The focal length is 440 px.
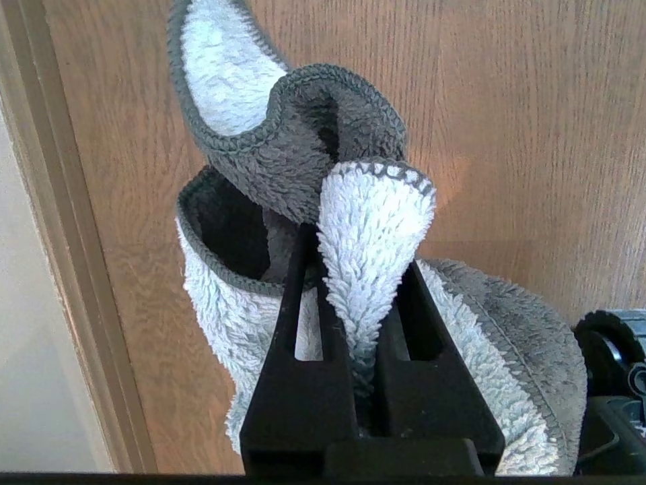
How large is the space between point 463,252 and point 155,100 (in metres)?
0.369

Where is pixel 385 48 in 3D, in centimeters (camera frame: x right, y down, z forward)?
(5.8, -18.4, 42.2)

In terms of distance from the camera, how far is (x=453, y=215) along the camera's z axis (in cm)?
49.2

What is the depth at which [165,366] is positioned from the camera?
1.850 feet

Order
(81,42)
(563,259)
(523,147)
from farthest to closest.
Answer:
1. (563,259)
2. (523,147)
3. (81,42)

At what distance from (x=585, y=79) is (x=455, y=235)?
0.196 m

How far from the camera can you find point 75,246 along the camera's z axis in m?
0.439

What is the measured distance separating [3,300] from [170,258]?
0.171 metres

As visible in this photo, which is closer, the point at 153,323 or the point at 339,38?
the point at 339,38

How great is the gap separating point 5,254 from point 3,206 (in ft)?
0.135

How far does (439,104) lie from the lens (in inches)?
17.49

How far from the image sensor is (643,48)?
0.424 metres

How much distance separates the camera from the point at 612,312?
48.9 centimetres

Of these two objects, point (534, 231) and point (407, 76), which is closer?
point (407, 76)

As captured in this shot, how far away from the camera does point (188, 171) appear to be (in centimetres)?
46.2

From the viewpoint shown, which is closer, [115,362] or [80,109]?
[80,109]

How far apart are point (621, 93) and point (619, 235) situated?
156mm

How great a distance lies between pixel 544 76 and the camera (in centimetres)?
43.4

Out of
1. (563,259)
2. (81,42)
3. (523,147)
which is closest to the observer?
(81,42)

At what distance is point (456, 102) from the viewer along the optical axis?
44.4 centimetres

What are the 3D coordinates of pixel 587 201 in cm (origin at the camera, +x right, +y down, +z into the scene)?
(28.7, -4.4, 48.6)

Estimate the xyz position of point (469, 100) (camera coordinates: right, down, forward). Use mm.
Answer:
(145, -140, 443)

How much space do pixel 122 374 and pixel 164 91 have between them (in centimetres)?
34.4
